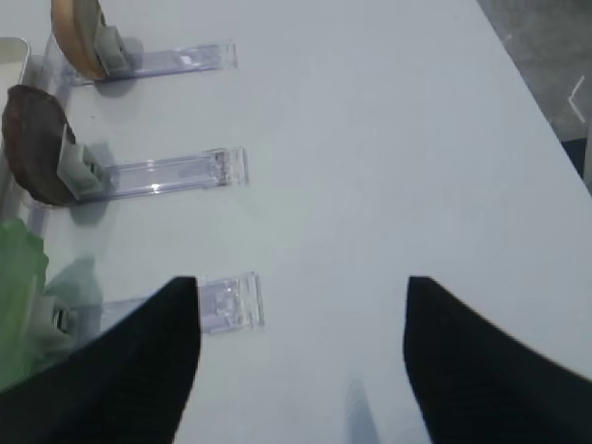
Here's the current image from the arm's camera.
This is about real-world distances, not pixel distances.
What's the length of the vector from the point at (x=543, y=196) to the point at (x=260, y=263)? Roughly is fine. 23 centimetres
Distance from the point at (x=322, y=73) to the point at (x=341, y=430)? Roughly is fine. 33 centimetres
Please verify whether the lens is less than 60 centimetres from the point at (x=543, y=196). True or false? True
Compare the depth of the point at (x=260, y=263) and the point at (x=341, y=430); which is closer to the camera? The point at (x=341, y=430)
